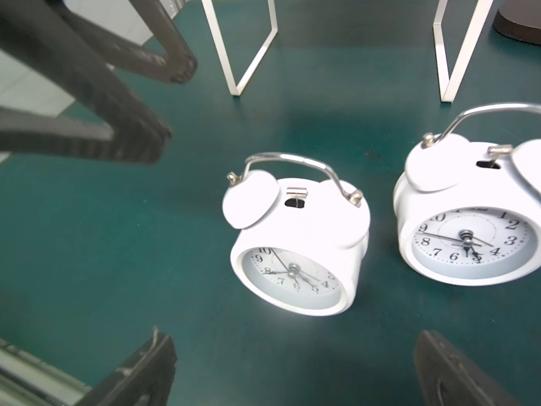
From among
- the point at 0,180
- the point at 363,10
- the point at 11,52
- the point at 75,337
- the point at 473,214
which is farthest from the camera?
the point at 363,10

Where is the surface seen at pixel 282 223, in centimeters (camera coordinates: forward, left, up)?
(14.5, -0.8, -1.1)

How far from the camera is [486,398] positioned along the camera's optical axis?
57mm

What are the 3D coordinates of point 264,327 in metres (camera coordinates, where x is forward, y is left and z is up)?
(0.198, 0.004, -0.089)

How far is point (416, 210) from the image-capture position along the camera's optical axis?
14.9 centimetres

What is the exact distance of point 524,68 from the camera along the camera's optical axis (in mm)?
315

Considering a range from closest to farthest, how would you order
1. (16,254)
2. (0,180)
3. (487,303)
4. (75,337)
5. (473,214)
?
(473,214), (487,303), (75,337), (16,254), (0,180)

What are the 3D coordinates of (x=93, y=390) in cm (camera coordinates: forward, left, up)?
(6.8, 4.4, -4.4)

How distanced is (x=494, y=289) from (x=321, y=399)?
0.484 ft

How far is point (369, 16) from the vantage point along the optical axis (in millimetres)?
483

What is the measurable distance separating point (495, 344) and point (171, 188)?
0.320m

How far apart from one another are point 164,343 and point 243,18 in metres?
0.657

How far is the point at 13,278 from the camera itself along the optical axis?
0.274 metres

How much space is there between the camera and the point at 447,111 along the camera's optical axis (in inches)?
11.66

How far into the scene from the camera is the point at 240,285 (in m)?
0.221

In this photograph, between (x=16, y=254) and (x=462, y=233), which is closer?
(x=462, y=233)

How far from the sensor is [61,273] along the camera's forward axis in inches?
10.48

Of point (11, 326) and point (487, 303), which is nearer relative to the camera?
point (487, 303)

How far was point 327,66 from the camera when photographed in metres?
0.407

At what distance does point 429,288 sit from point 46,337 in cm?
31.5

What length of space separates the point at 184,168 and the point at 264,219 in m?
0.207

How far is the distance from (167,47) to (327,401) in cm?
20.1

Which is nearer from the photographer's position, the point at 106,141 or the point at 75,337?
the point at 106,141
